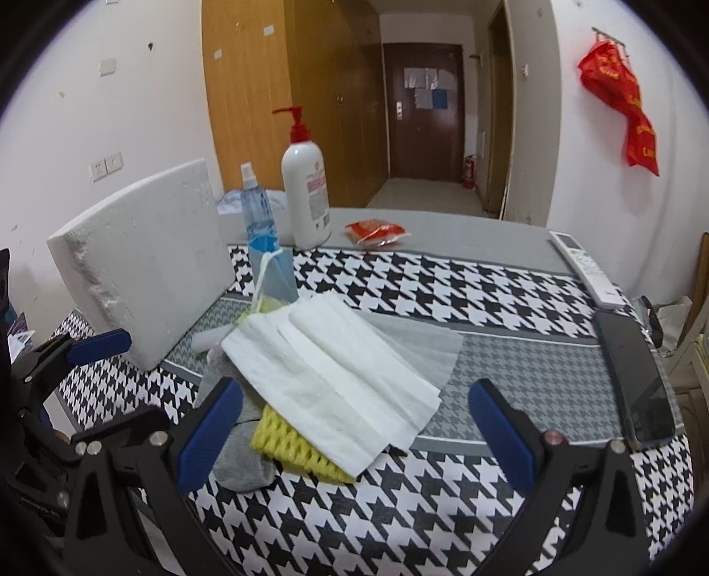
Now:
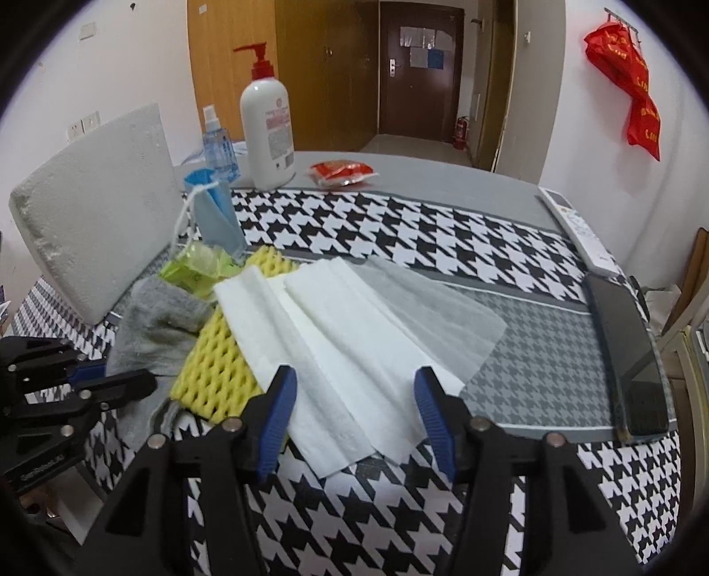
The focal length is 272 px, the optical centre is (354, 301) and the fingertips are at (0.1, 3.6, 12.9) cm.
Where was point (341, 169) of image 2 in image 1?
[377, 230]
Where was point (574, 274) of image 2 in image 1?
[585, 311]
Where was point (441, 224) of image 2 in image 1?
[468, 279]
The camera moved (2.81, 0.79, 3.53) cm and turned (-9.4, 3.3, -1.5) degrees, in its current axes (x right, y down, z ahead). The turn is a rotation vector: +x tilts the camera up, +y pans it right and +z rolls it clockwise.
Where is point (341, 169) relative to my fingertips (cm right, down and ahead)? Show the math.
In image 1: (377, 230)
Lens distortion: small
Without the rotation = (377, 230) rotated by (9.4, -3.3, 1.5) degrees = (365, 181)
Disparity in x = 365 - 341 = 24 px
Pixels from centre = 365 - 354 = 11 px
Depth = (focal length * move right - pixels from centre * move ahead) / disparity = (272 * 2.81 - 11 * 3.53) / 24 = (764.32 - 38.83) / 24 = 725.49 / 24 = 30.2 cm
Right of the camera: about -1.6 cm
Down from the camera: about -16.1 cm
From the fingertips = (right, down, depth) - fingertips = (-1.6, -16.1, 30.2) - (0.1, 3.6, 12.9) = (-1.7, -19.7, 17.3) cm
Between the fingers? no
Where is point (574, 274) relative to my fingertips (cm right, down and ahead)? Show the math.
In image 1: (585, 311)
Lens distortion: too large to triangulate
Depth: about 20.7 cm
Right of the camera: about 22.2 cm
Down from the camera: about -2.8 cm
From the fingertips = (right, down, depth) - fingertips = (22.2, -2.8, 20.7) - (0.1, 3.6, 12.9) = (22.1, -6.4, 7.8) cm
Between the fingers? no
